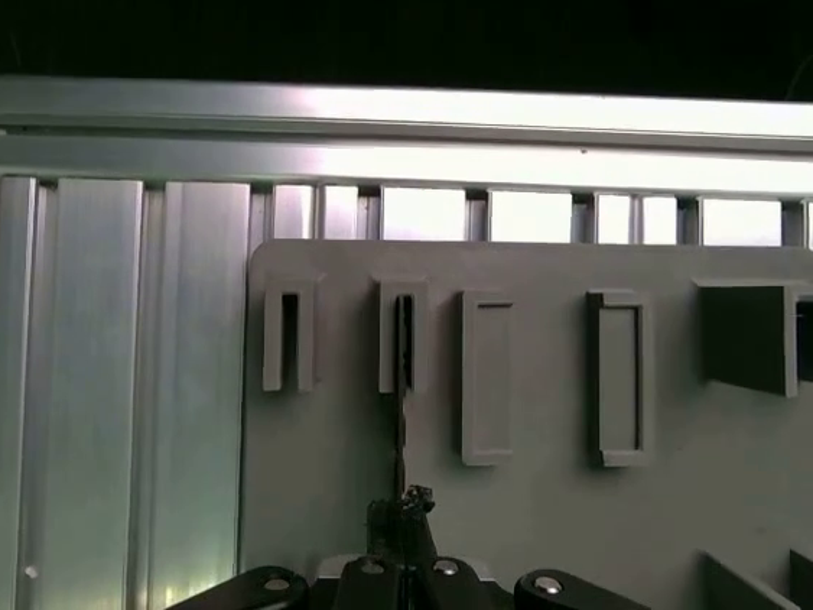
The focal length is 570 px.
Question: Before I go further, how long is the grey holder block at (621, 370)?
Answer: I make the grey holder block at (621, 370) about 5.8 cm.

